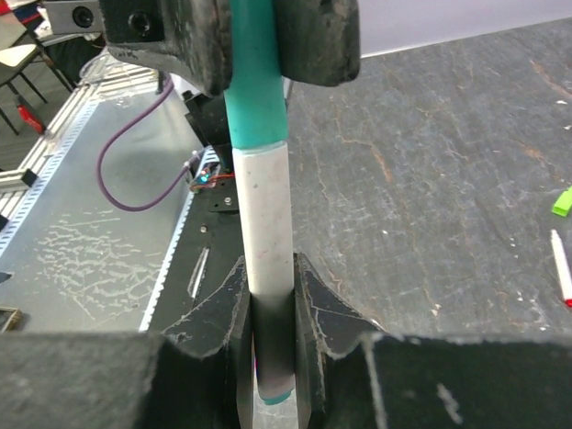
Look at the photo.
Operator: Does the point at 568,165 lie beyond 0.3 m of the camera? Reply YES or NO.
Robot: YES
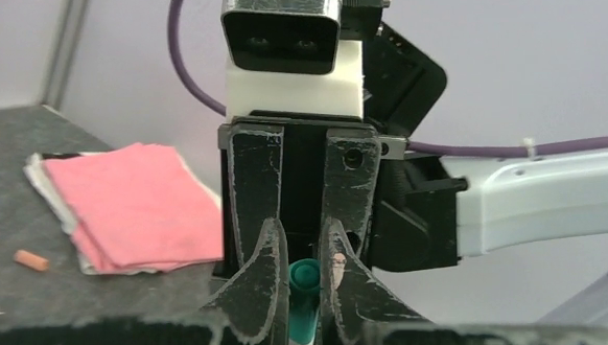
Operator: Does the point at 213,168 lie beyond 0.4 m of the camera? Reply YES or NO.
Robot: YES
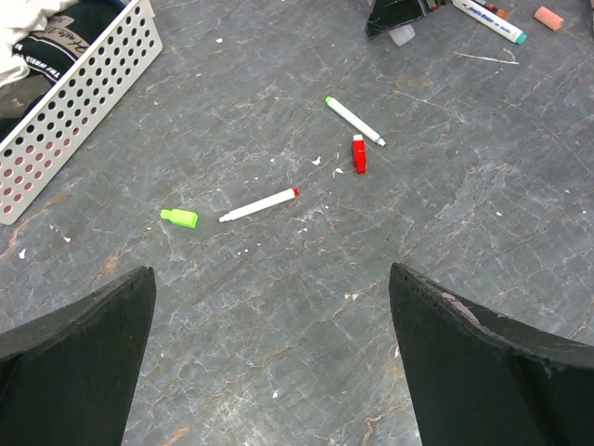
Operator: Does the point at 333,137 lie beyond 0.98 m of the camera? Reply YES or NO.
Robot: NO
